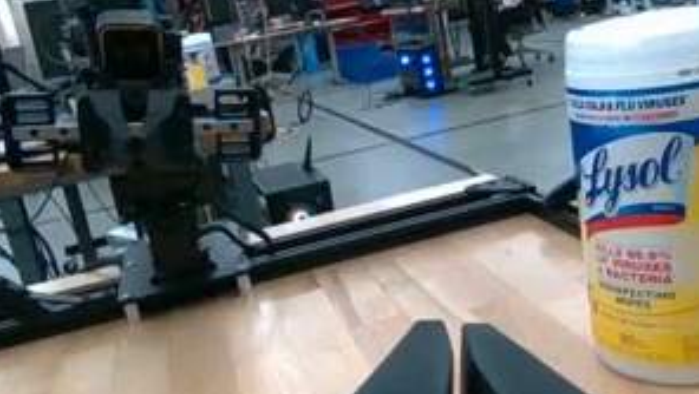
<question>I need to know which is nearer the camera, the point at column 440, row 347 or the point at column 55, row 381.</question>
<answer>the point at column 440, row 347</answer>
<question>Say how far the point at column 534, row 163 is from the point at column 55, row 381. A rough figure will do.</question>
<answer>136 inches</answer>
<question>What's the z-distance of the point at column 355, row 3 from the camera? A rough figure will do.</question>
<answer>230 inches</answer>
<question>Distance of the point at column 355, row 3 relative to the point at column 173, row 90? A rough figure will do.</question>
<answer>215 inches</answer>
